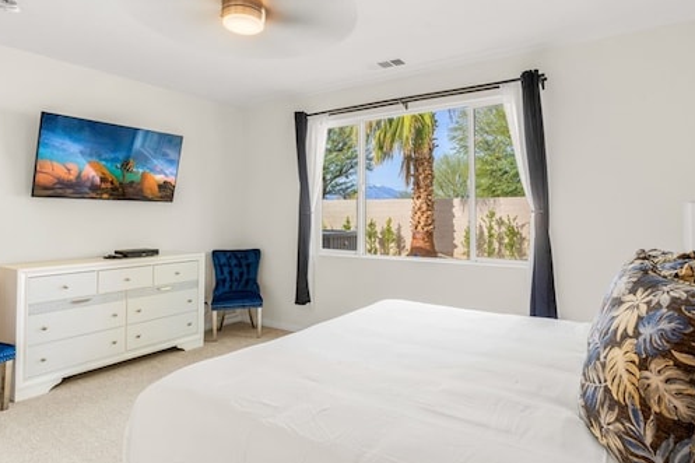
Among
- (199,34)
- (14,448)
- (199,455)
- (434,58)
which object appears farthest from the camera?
(434,58)

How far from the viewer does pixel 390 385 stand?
5.08ft

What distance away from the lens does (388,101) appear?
4.01 m

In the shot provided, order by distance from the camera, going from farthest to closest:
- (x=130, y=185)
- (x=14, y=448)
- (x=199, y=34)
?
1. (x=130, y=185)
2. (x=199, y=34)
3. (x=14, y=448)

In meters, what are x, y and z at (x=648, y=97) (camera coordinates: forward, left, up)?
(2.86, -2.15, 0.96)

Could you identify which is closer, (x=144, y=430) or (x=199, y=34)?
(x=144, y=430)

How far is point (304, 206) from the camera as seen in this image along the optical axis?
4.57 meters

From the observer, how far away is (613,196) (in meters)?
3.02

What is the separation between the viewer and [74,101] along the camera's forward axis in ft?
12.5

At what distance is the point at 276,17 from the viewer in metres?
2.56

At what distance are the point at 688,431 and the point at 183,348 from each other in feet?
13.6

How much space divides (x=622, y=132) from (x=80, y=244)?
4625 mm

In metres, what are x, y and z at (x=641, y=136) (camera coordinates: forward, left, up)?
(2.90, -2.12, 0.69)

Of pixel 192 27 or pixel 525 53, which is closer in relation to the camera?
pixel 192 27

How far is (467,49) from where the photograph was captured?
130 inches

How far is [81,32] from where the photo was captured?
308cm

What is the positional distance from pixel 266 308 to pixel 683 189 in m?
4.17

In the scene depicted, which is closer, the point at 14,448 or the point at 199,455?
the point at 199,455

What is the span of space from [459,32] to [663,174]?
1.76 meters

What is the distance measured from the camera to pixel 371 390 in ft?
4.92

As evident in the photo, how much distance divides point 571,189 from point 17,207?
14.6ft

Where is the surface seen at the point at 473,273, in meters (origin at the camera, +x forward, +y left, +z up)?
(3.68, -1.12, -0.37)

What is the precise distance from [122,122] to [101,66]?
1.79 feet
